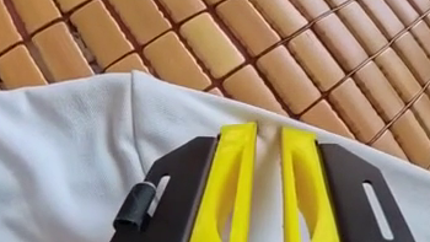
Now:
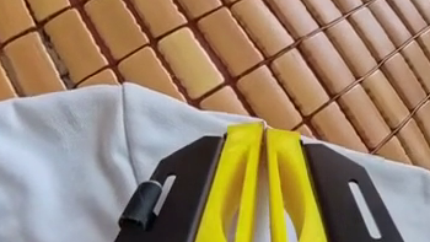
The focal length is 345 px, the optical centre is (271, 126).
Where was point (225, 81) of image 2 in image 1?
[246, 61]
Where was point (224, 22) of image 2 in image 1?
[241, 7]
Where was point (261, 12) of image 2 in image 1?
out of view
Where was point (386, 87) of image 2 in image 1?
[398, 64]
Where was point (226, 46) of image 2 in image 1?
[244, 28]
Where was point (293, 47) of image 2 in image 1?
[307, 28]
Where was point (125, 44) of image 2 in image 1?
[149, 30]
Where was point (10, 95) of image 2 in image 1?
[35, 81]
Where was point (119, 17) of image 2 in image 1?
[142, 6]
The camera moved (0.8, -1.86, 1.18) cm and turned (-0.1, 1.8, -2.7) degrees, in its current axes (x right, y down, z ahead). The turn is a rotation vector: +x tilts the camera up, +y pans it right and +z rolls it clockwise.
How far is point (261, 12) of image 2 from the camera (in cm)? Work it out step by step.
Match in image 1: out of view, so can't triangulate
Estimated depth ≈ 26.8 cm
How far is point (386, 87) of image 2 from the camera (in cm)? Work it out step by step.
Match in image 1: (398, 64)
Lens distortion: too large to triangulate
Estimated depth ≈ 29.8 cm
